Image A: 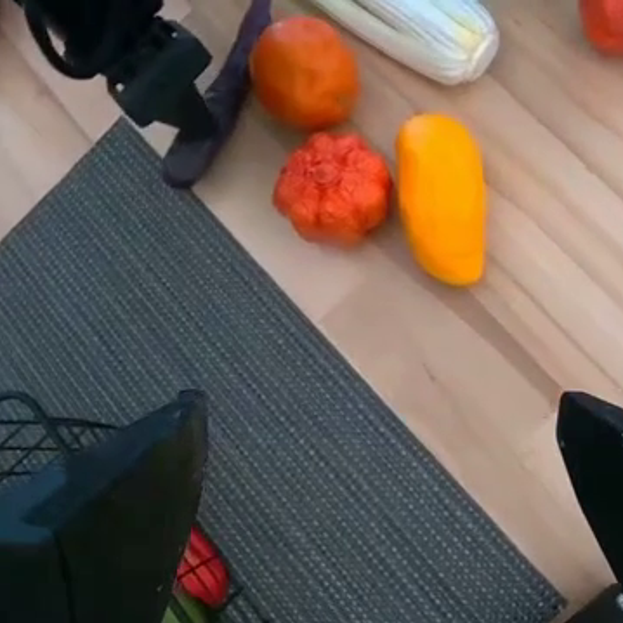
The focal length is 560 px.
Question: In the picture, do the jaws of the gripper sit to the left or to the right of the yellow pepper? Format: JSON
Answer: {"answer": "left"}

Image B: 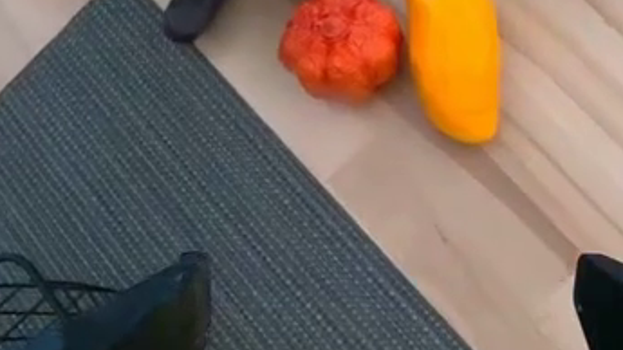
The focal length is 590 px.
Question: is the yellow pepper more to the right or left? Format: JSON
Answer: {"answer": "right"}

